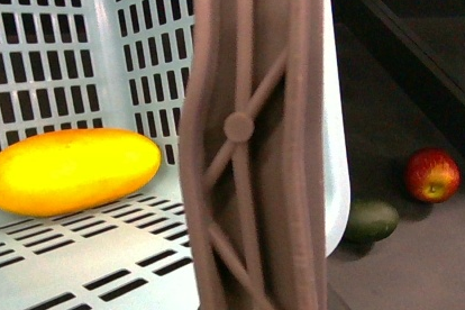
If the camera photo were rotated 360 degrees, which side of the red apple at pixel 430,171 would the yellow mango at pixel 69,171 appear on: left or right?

left

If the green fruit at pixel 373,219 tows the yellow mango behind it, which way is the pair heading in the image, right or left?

right

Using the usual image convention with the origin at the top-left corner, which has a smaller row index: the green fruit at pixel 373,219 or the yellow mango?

the yellow mango

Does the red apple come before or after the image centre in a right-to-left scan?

before

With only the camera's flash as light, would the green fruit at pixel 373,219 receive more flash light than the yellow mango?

no

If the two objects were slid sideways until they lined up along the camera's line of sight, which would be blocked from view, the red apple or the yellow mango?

the red apple

